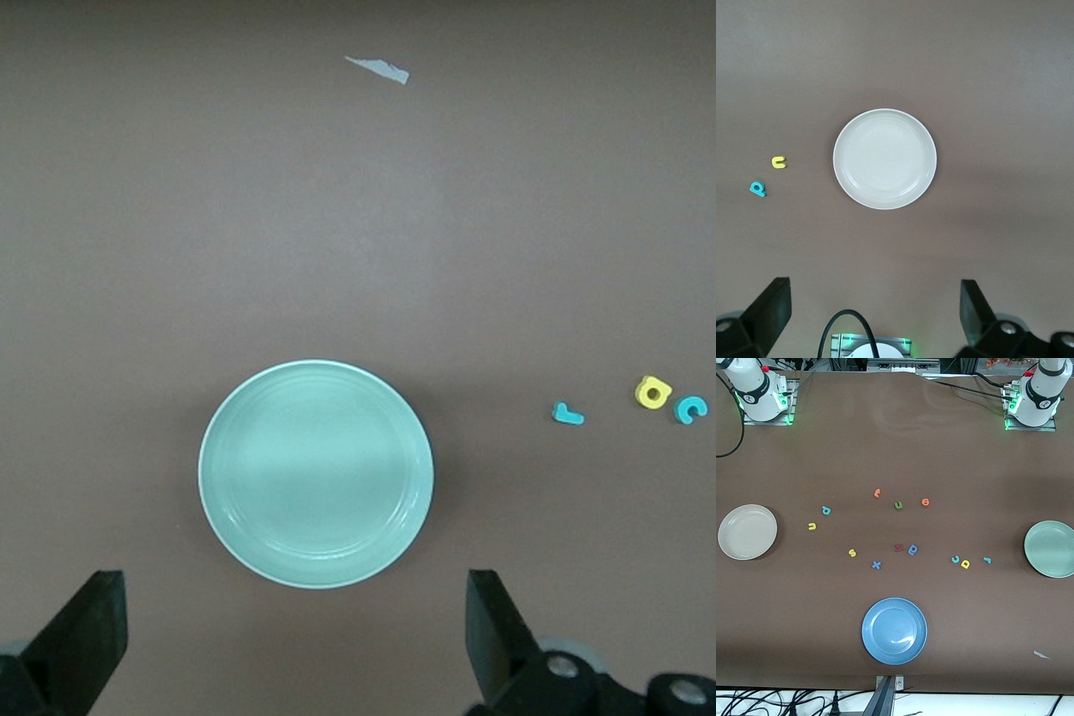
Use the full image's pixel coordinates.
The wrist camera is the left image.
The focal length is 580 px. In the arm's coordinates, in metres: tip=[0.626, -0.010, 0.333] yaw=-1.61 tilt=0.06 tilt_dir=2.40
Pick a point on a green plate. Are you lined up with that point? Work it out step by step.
Green plate: pixel (317, 472)
Spot straight below the gripper: (337, 386)
Offset right in the picture ≈ -0.018 m
Offset up in the picture ≈ -0.076 m
Picture right, in the arm's axes = (cos(yaw), sin(yaw)) = (cos(-1.61), sin(-1.61)) = (-0.039, -0.999)
Picture up, in the arm's axes = (-sin(yaw), cos(yaw)) = (0.999, -0.039)
Move = offset right * picture right + offset up * picture up = -0.018 * (-0.039, -0.999) + (-0.076) * (0.999, -0.039) = (-0.075, 0.021) m
New position = tip + move = (0.626, -0.010) + (-0.075, 0.021) = (0.551, 0.011) m
Distance to move = sqrt((-0.075)^2 + 0.021^2) = 0.078 m
Lined up (within 0.02 m)? 0.078 >= 0.02, so no
